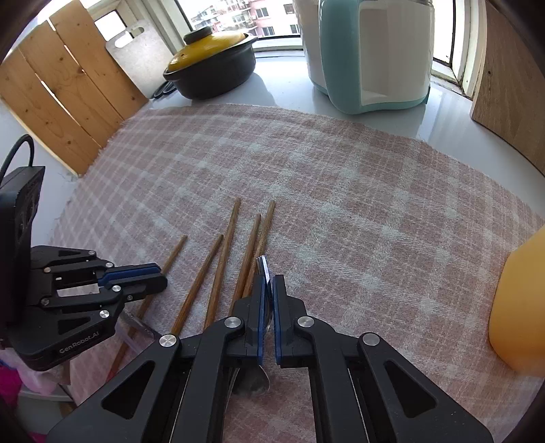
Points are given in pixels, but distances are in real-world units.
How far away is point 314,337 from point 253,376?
0.08 meters

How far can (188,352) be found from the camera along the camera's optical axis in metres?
0.06

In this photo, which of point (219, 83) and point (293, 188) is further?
point (219, 83)

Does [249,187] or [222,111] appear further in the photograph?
[222,111]

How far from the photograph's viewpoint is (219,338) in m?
0.07

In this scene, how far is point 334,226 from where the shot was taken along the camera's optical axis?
149mm

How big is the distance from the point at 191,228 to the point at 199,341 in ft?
0.42

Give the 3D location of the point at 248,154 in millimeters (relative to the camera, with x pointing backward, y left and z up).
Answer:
(-203, 20, 73)

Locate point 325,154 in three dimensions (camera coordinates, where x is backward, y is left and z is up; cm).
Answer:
(-17.9, -5.2, 6.6)

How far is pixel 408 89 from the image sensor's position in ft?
0.49

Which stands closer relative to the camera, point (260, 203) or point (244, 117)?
point (260, 203)

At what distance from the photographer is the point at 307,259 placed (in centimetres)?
14.4

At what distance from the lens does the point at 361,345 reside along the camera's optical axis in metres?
0.06

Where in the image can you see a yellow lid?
[211, 45]

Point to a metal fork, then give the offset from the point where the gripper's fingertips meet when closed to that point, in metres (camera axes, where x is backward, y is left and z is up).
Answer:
[263,264], offset (0.002, 0.005, 0.013)

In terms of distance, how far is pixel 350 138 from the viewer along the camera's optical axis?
17.9 cm

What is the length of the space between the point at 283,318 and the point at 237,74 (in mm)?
342

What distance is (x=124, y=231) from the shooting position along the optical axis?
21.2 cm

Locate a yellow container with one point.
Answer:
(517, 307)

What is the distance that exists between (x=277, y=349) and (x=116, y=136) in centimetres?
54.0
